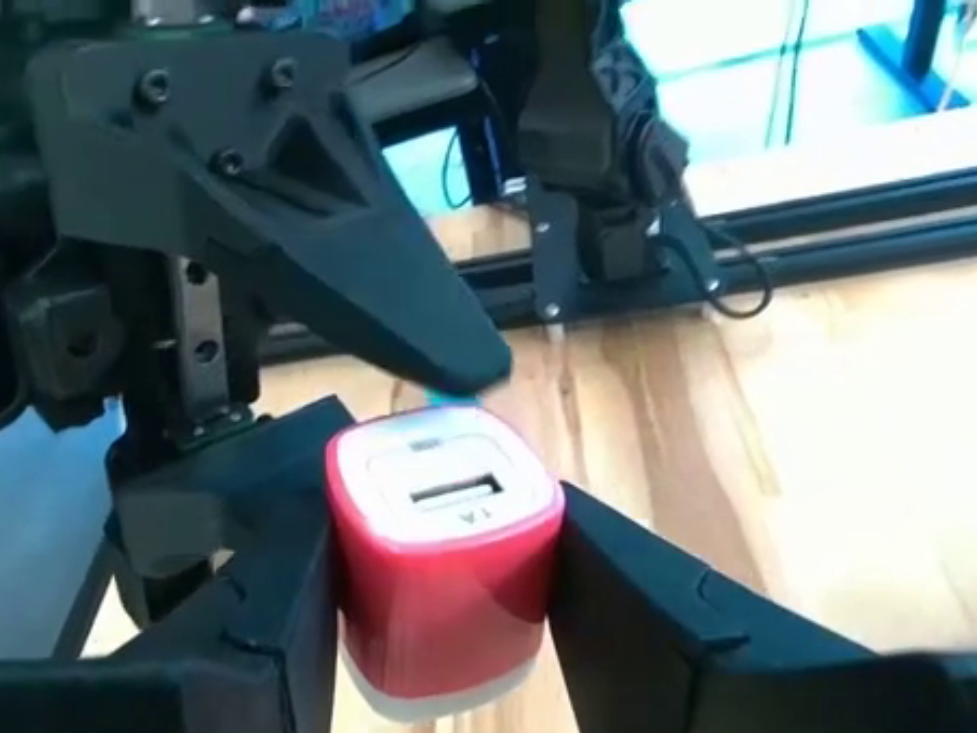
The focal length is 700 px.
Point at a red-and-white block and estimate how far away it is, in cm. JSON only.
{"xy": [442, 530], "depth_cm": 8.8}
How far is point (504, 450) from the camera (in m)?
0.099
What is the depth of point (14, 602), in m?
1.676
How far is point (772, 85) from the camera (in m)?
2.304
